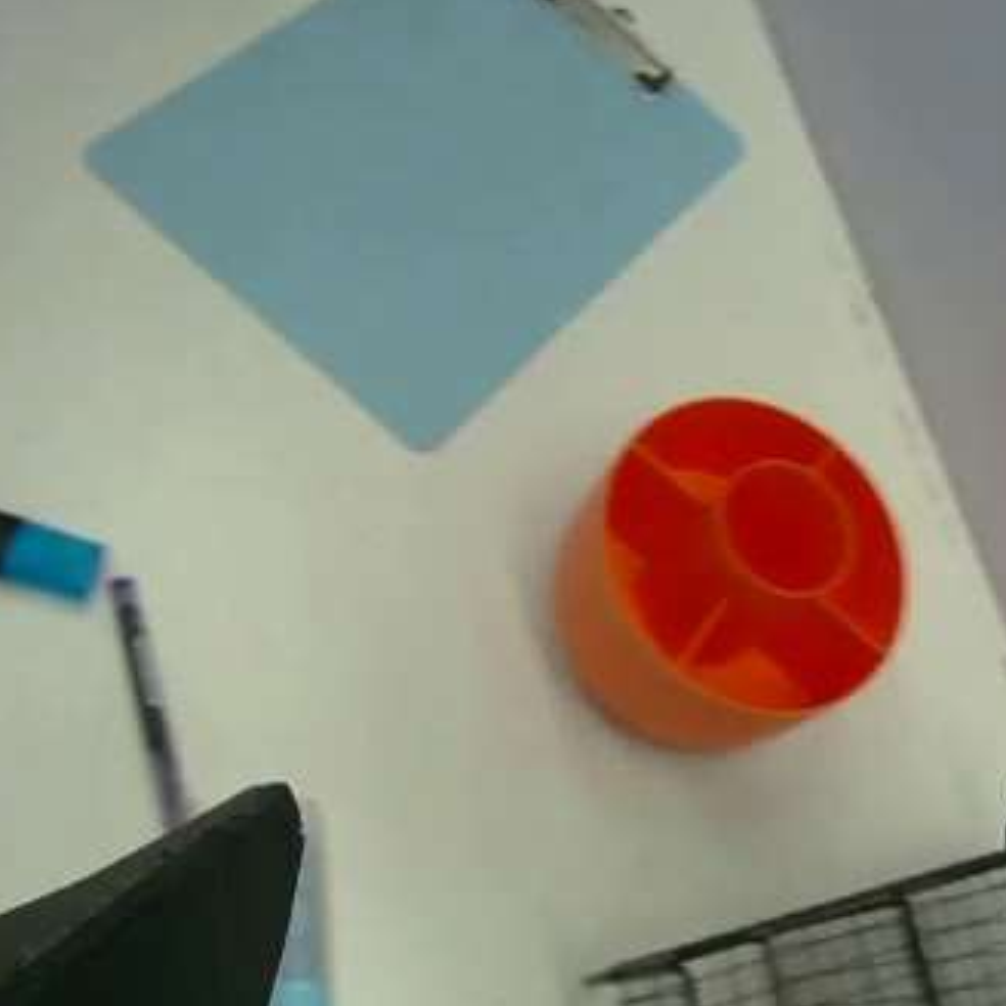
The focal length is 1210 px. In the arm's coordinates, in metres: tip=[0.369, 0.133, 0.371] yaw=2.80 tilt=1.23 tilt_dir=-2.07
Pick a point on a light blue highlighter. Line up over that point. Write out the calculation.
Light blue highlighter: at (302, 1004)
Spot straight below the gripper: (281, 1002)
Offset right in the picture: about 0.006 m
Offset up in the picture: about -0.001 m
Picture right, in the arm's axes = (cos(yaw), sin(yaw)) = (cos(2.80), sin(2.80)) = (-0.942, 0.335)
Picture up, in the arm's axes = (-sin(yaw), cos(yaw)) = (-0.335, -0.942)
Move = offset right * picture right + offset up * picture up = 0.006 * (-0.942, 0.335) + (-0.001) * (-0.335, -0.942) = (-0.005, 0.003) m
New position = tip + move = (0.369, 0.133) + (-0.005, 0.003) = (0.364, 0.136) m
Length of the move = sqrt((-0.005)^2 + 0.003^2) = 0.006 m
Lined up before moving (within 0.02 m)? 0.006 < 0.02, so yes
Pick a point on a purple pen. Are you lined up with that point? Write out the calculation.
Purple pen: at (139, 654)
Spot straight below the gripper: (281, 1002)
Offset right in the picture: about -0.071 m
Offset up in the picture: about 0.137 m
Picture right, in the arm's axes = (cos(yaw), sin(yaw)) = (cos(2.80), sin(2.80)) = (-0.942, 0.335)
Picture up, in the arm's axes = (-sin(yaw), cos(yaw)) = (-0.335, -0.942)
Move = offset right * picture right + offset up * picture up = -0.071 * (-0.942, 0.335) + 0.137 * (-0.335, -0.942) = (0.021, -0.153) m
New position = tip + move = (0.369, 0.133) + (0.021, -0.153) = (0.390, -0.020) m
Length of the move = sqrt(0.021^2 + (-0.153)^2) = 0.154 m
Lined up (within 0.02 m)? 0.154 >= 0.02, so no
